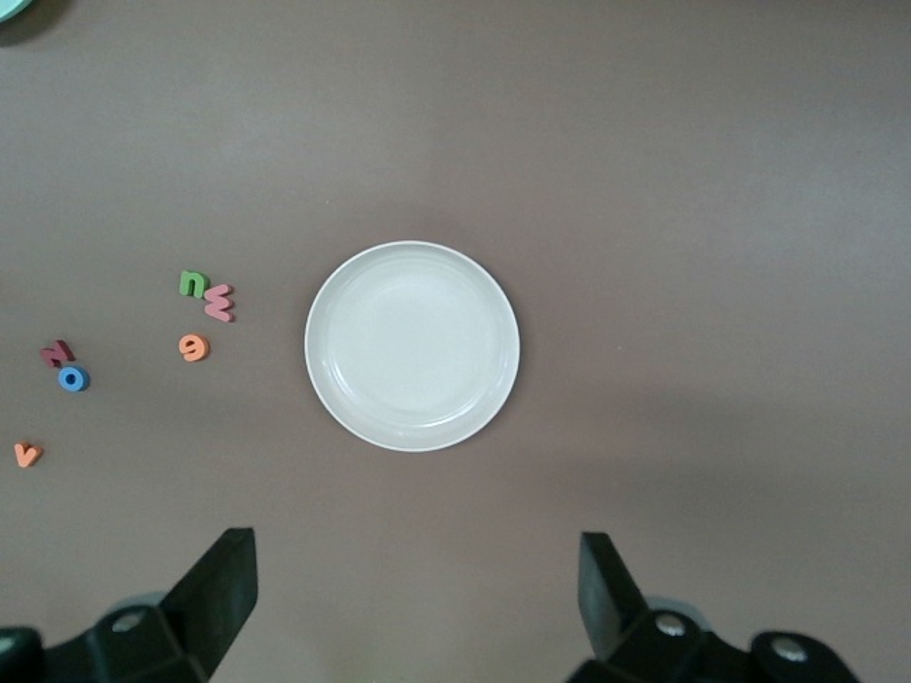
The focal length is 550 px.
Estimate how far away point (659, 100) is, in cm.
48.4
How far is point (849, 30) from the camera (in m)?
0.468
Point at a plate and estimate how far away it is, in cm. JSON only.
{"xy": [413, 330], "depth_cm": 52.6}
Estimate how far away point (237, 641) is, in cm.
60.7
